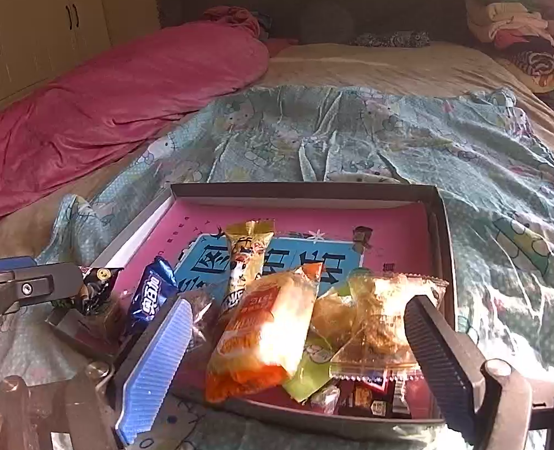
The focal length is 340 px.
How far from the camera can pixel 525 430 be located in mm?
42

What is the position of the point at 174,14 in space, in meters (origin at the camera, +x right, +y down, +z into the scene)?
(-0.775, -1.520, 2.040)

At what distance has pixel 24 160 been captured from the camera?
0.55 meters

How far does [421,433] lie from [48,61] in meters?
2.86

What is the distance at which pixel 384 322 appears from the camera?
168 millimetres

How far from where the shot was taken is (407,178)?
0.38 m

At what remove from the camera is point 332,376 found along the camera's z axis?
160mm

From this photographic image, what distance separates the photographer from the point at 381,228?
0.989 feet

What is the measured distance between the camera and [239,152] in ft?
1.70

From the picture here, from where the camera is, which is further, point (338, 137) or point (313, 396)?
point (338, 137)

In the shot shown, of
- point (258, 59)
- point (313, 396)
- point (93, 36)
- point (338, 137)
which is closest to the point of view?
point (313, 396)

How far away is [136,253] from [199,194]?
0.337ft

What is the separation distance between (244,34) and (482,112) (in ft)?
2.59

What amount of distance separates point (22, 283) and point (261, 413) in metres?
0.14

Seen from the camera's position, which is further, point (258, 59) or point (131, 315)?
point (258, 59)

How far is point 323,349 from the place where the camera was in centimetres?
18.2

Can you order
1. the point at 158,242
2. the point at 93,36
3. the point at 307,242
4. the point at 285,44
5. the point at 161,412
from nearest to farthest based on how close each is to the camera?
the point at 161,412
the point at 307,242
the point at 158,242
the point at 285,44
the point at 93,36

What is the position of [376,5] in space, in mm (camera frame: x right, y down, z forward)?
(550, -1254, 1574)

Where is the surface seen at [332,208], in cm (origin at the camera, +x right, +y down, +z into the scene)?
(5.6, -1.6, 34.2)

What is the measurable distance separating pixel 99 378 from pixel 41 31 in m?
2.84

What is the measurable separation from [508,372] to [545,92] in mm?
1562

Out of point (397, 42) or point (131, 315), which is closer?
point (131, 315)

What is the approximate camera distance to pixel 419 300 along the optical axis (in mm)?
97
